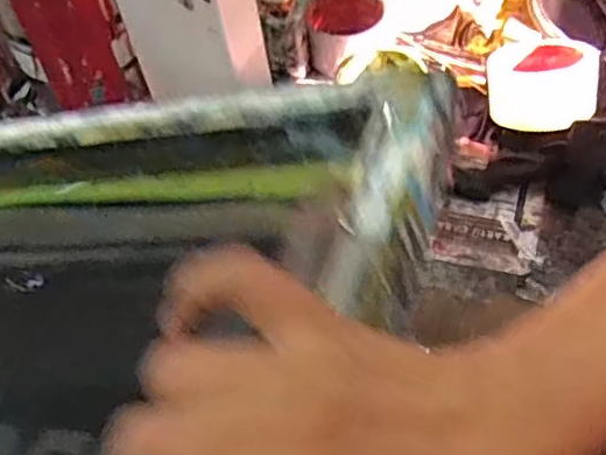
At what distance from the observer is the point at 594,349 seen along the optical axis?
0.820 feet

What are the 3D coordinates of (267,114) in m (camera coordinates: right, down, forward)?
(-0.019, -0.064, 0.404)

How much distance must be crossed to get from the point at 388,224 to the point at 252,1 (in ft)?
1.15

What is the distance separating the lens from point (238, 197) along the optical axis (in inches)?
16.92

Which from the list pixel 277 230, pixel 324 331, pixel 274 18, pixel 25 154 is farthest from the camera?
pixel 274 18

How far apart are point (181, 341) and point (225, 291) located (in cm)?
2.1

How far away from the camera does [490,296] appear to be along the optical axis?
1.709ft

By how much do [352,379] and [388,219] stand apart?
0.10 metres

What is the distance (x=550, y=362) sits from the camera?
0.24 m

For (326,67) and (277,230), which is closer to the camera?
(277,230)

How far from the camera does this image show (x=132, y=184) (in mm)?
475

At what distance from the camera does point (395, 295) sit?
297 mm

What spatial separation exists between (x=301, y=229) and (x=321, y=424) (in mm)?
194

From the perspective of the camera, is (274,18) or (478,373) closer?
(478,373)

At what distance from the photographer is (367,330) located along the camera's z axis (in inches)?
9.26

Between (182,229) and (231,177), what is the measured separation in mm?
44

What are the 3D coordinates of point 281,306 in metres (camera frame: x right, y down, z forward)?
(-0.007, 0.026, 0.229)

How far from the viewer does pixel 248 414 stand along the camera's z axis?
0.672 ft

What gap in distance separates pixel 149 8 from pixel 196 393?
0.42m

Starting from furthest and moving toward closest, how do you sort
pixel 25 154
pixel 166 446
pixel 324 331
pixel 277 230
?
1. pixel 25 154
2. pixel 277 230
3. pixel 324 331
4. pixel 166 446

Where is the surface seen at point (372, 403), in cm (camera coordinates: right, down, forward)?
(2.2, 5.5, 21.3)

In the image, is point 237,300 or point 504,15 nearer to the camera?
point 237,300

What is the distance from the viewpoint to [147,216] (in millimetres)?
455
